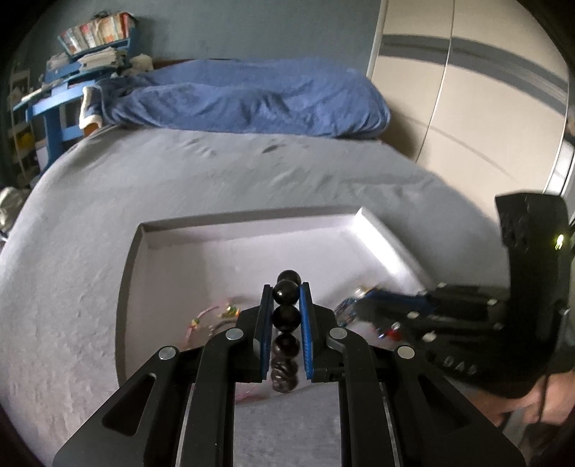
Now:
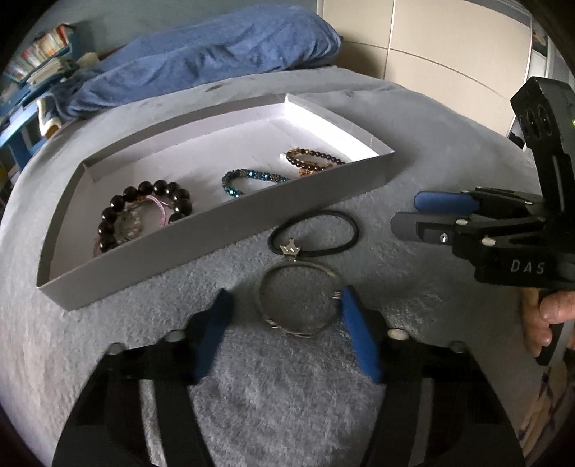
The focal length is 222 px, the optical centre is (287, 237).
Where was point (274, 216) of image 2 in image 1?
hidden
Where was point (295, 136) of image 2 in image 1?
[363, 259]
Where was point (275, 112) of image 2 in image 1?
[345, 221]
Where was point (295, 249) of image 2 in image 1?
hidden
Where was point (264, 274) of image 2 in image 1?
hidden
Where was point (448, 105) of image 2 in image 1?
[475, 193]
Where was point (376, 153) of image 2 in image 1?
hidden
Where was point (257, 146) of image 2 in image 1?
[332, 269]
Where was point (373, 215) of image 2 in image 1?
hidden
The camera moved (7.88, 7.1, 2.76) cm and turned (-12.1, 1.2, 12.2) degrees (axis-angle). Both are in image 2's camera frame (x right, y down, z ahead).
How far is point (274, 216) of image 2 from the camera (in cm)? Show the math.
Same point in image 1: hidden, so can't triangulate
Depth by eye ≈ 14.1 cm
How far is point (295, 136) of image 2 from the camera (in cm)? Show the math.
Same point in image 1: (363, 259)
Lens distortion: too large to triangulate
Depth by eye ≈ 24.0 cm
